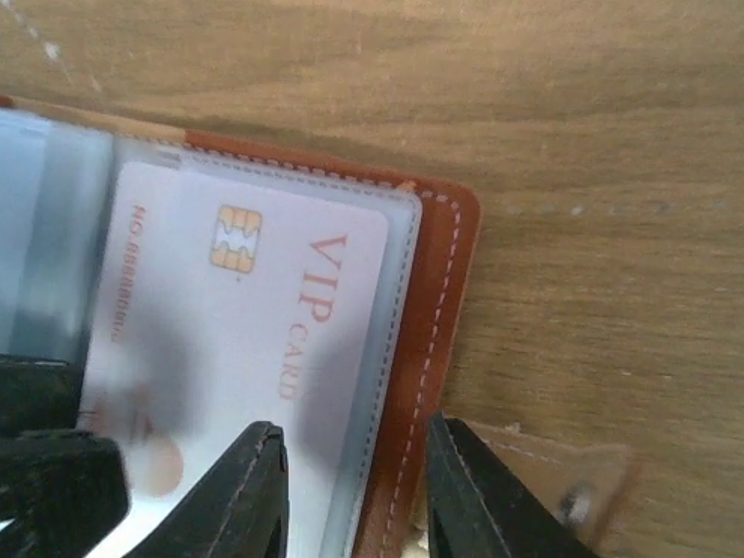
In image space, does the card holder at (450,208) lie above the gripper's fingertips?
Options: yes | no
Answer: yes
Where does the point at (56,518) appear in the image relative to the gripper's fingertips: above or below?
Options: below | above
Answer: below
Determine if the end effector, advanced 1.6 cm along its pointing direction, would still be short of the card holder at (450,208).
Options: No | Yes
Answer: Yes
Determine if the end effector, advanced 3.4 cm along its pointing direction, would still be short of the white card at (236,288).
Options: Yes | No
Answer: No
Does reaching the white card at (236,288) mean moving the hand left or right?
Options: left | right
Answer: left
